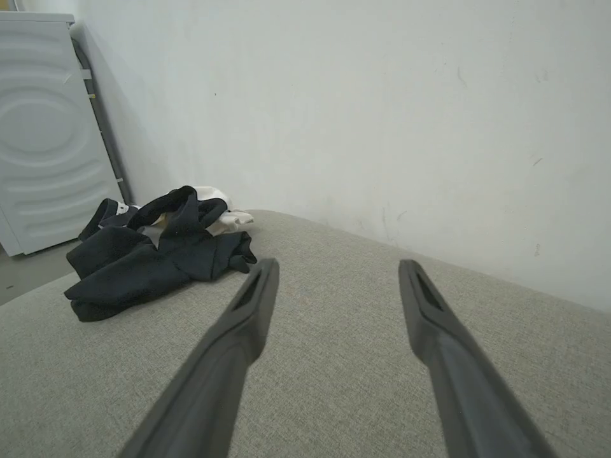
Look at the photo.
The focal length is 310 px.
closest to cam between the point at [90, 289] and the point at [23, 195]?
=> The point at [90, 289].
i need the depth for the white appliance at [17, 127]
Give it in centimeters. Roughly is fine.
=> 128 cm.
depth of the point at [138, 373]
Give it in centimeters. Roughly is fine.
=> 27 cm.
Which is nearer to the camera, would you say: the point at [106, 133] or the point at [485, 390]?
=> The point at [485, 390].
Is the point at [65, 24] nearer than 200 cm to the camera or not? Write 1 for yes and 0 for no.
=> 1
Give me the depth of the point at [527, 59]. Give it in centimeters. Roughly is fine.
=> 35 cm.
